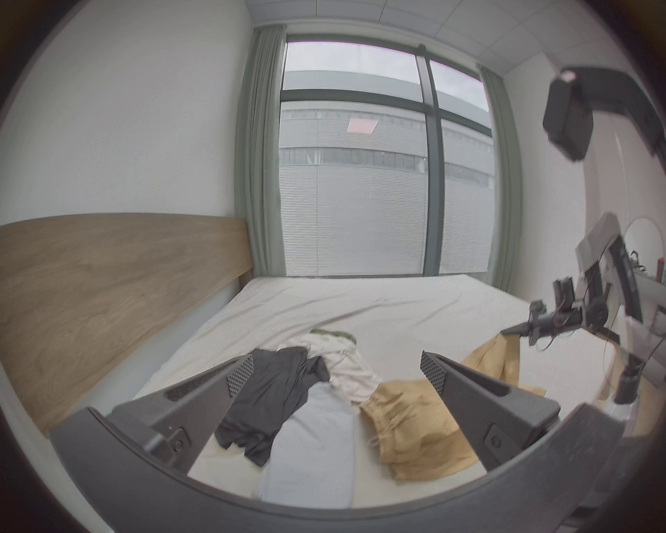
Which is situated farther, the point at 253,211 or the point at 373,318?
the point at 253,211

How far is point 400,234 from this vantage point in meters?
1.58

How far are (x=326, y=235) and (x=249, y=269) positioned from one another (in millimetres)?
681

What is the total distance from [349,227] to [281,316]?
3.267 ft

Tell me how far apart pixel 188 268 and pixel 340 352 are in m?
0.69

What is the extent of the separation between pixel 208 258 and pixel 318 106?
1541mm

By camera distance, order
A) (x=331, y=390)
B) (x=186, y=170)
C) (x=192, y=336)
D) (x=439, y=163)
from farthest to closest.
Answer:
(x=439, y=163), (x=186, y=170), (x=192, y=336), (x=331, y=390)

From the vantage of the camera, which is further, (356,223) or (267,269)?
(356,223)

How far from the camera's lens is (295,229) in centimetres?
148.2

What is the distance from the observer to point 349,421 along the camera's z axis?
332 mm

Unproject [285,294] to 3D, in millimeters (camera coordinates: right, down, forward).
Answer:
(-284, 165, 1070)

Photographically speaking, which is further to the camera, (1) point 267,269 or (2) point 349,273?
(2) point 349,273

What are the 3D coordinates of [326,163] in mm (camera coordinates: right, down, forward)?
(-49, -874, 1400)

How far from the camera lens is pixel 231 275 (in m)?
1.02

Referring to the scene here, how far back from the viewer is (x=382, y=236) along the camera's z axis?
1566 mm

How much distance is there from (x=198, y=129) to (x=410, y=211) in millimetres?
1688

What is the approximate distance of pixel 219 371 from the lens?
63 millimetres

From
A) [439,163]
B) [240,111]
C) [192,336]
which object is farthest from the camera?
[439,163]

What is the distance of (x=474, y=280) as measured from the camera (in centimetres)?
135.0

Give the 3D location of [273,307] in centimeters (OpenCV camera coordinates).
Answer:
(-30.1, 20.8, 89.1)

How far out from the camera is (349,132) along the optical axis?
135.0 cm

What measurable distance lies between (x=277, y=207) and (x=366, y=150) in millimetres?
918

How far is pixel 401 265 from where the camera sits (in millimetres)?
1639
